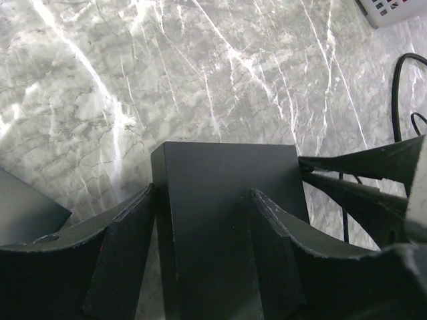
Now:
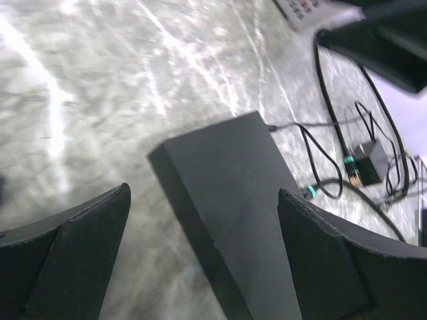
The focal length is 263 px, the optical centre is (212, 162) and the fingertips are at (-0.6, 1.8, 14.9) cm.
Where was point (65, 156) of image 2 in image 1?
[123, 180]
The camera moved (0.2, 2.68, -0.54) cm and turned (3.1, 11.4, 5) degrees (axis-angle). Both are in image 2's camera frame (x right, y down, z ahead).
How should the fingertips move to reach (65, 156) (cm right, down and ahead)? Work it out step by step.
In image 1: (123, 180)
Lens distortion: small
Without the rotation = (123, 180) rotated by (-3.1, -11.4, -5) degrees = (62, 208)
Disparity in y = 208 − 156 = 52 px
Pixels from centre = 208 − 162 = 46 px
Depth = (focal length × move down − pixels from centre × move ahead) ÷ disparity = (263 × 2.68 − 46 × (-0.54)) ÷ 52 = (704.84 − (-24.84)) ÷ 52 = 729.68 ÷ 52 = 14.0 cm
Right of the camera ≈ -8.0 cm
Down from the camera ≈ -0.3 cm
From the fingertips = (right, down, depth) − fingertips = (-8.0, -0.3, 14.0) − (-0.6, 1.8, 14.9) = (-7.4, -2.1, -0.9) cm
If I closed now, would that point be between the fingertips? no
